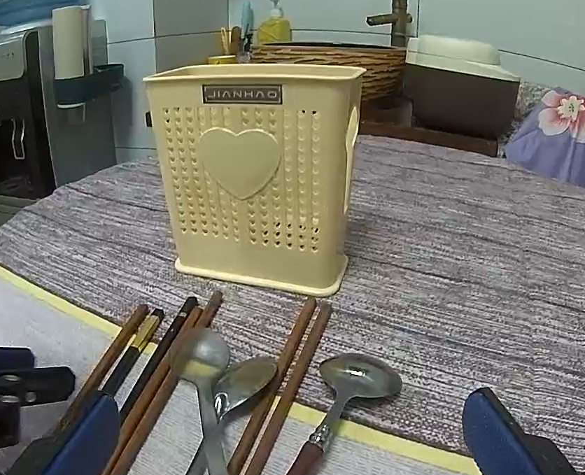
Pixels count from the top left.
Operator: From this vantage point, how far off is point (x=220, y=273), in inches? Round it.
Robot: The camera is 13 inches from point (x=220, y=273).
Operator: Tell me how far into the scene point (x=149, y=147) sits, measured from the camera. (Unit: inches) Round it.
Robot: 43 inches or so.
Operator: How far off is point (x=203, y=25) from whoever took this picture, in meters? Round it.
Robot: Around 1.13 meters.
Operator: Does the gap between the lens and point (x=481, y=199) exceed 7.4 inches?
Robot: yes
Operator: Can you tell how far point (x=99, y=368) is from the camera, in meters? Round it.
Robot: I'd say 0.23 meters.
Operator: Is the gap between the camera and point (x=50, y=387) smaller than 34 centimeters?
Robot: yes
